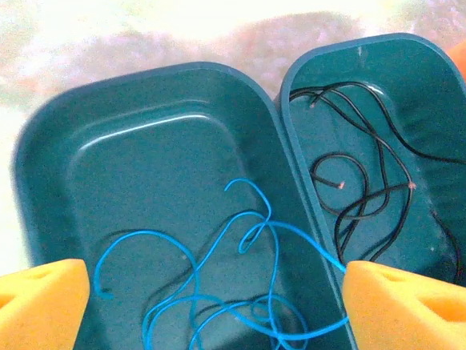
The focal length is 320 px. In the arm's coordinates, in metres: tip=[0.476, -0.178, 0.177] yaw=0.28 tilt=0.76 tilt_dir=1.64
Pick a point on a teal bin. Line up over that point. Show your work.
Teal bin: pixel (137, 150)
Spot straight below the gripper: (176, 241)
Gap right in the picture: about -0.033 m
Gap up in the picture: about 0.069 m
Picture right, in the arm's axes = (cos(yaw), sin(yaw)) = (cos(0.28), sin(0.28)) = (0.961, 0.276)
Picture up, in the arm's axes = (-sin(yaw), cos(yaw)) = (-0.276, 0.961)
Move = gap right * picture right + gap up * picture up = -0.033 * (0.961, 0.276) + 0.069 * (-0.276, 0.961) = (-0.051, 0.057) m
Goal = tip + move = (0.476, -0.178) + (-0.051, 0.057) = (0.425, -0.121) m
Distance to move = sqrt((-0.051)^2 + 0.057^2) = 0.076 m
Lined up already (within 0.02 m)? 0.076 >= 0.02, so no
